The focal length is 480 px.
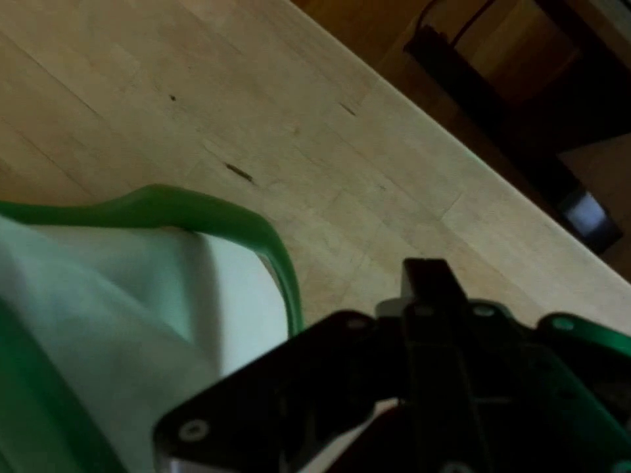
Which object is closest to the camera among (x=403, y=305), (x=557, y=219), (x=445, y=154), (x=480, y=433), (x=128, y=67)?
(x=480, y=433)

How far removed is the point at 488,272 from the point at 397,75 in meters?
0.984

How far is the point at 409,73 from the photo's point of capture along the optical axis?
117.7cm

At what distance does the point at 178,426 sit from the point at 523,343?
73 mm

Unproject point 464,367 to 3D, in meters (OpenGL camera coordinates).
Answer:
(0.030, -0.026, -0.096)

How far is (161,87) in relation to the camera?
32.4 cm

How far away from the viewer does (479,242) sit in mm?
297

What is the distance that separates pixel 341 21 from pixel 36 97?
0.999 metres

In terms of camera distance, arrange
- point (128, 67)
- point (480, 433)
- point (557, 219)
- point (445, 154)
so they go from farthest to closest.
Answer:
point (557, 219) → point (128, 67) → point (445, 154) → point (480, 433)

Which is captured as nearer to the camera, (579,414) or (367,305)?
(579,414)

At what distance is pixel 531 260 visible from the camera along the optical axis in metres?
0.293

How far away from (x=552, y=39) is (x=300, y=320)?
1110 millimetres

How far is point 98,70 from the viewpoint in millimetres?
330

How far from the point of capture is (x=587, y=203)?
3.521 feet

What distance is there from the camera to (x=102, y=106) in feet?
1.090

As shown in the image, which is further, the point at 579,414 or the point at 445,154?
the point at 445,154

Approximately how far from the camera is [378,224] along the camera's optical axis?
30.7 cm

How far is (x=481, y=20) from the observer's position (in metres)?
1.140

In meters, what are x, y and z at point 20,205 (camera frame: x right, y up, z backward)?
(-0.197, 0.021, -0.332)

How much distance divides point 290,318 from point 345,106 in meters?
0.141

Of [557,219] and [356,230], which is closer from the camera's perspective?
[356,230]

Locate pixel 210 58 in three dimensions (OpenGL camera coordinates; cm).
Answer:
(-6.8, 11.6, -31.6)

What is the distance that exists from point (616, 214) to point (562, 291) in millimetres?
988
